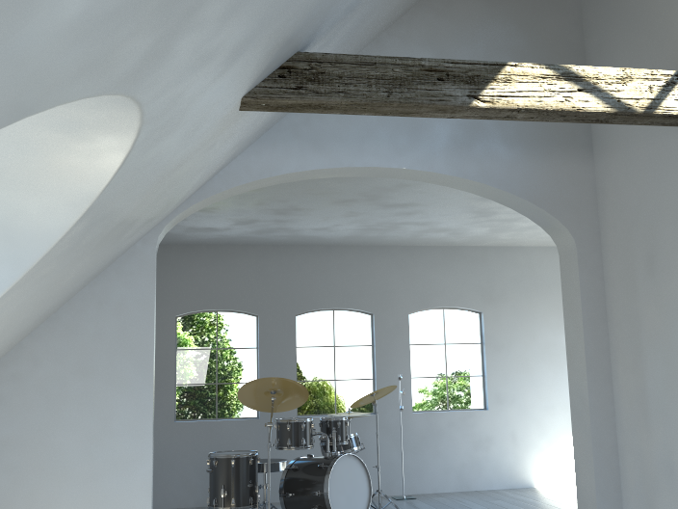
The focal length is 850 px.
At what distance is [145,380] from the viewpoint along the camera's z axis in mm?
4749

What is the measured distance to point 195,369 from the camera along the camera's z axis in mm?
9959

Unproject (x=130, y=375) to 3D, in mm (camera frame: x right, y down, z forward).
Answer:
(-1140, 659, 4738)

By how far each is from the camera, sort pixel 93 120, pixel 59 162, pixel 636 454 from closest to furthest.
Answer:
pixel 93 120
pixel 59 162
pixel 636 454

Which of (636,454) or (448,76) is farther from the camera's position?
(636,454)

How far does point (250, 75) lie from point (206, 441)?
272 inches

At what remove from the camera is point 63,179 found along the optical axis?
3.22 metres

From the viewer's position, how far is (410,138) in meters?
5.24

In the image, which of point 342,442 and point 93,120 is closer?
point 93,120

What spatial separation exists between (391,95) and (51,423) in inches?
98.8

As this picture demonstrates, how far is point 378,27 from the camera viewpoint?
5027 millimetres

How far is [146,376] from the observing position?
187 inches

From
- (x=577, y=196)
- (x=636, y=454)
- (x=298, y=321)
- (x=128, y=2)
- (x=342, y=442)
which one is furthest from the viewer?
(x=298, y=321)

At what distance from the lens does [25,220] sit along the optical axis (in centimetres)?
335

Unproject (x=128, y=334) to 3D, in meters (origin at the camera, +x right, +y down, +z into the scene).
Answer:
(-1.16, 0.44, 4.77)

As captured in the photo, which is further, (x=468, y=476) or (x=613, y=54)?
(x=468, y=476)

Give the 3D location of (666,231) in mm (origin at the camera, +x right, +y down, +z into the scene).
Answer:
(1798, -124, 4639)

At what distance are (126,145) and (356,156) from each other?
2.27 m

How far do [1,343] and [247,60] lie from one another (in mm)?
2033

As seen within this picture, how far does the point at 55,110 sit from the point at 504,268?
8.51 meters

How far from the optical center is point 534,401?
10.5 m

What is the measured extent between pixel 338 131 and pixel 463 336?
5.93 meters

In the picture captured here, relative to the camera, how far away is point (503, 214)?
28.3 feet
